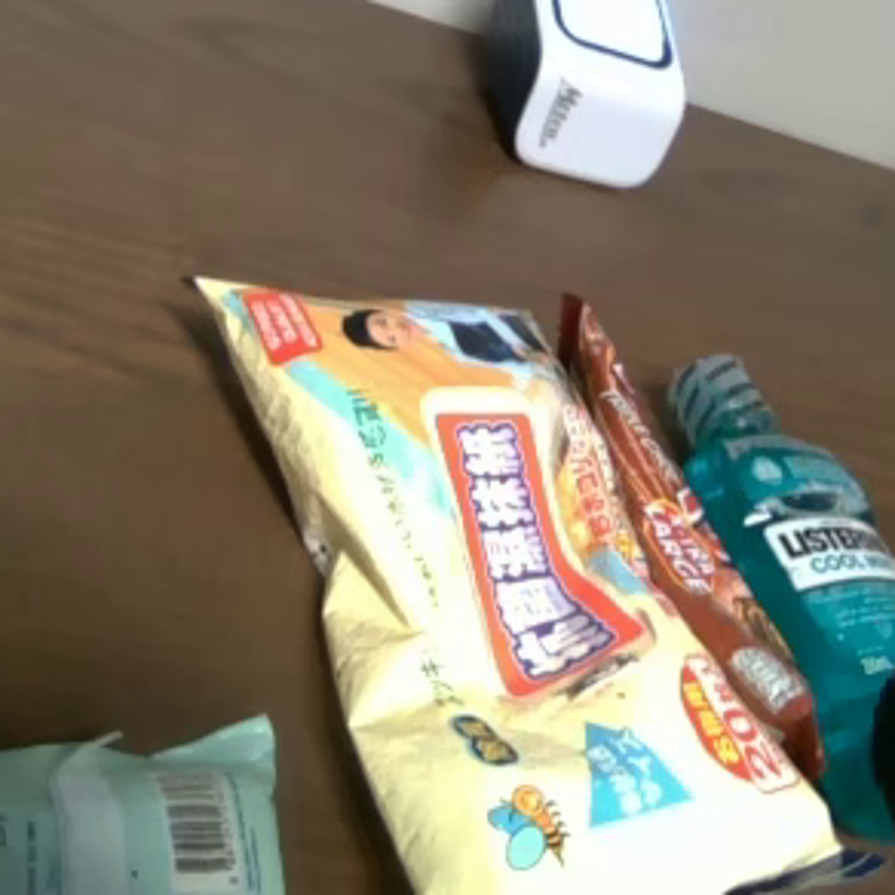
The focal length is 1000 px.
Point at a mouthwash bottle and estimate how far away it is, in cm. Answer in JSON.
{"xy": [789, 510], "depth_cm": 33.4}
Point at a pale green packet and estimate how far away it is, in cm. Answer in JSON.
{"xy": [44, 819], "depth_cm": 19.1}
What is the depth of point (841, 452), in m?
0.436
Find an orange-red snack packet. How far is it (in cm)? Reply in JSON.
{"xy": [691, 571], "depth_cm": 30.9}
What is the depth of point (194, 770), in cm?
21.7
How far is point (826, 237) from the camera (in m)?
0.603
